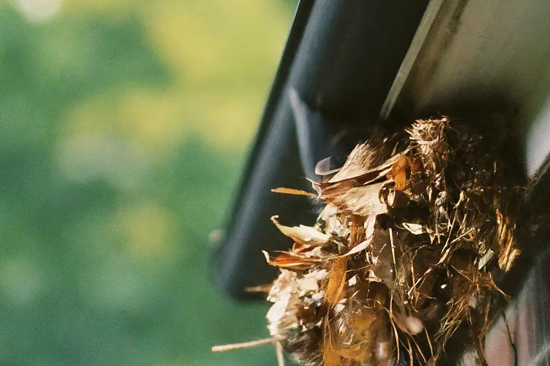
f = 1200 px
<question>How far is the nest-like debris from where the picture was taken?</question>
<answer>36.5 in</answer>
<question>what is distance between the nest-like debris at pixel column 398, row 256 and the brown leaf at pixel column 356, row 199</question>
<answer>2.2 in</answer>
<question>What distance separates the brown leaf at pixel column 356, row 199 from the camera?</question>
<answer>37.2 in</answer>
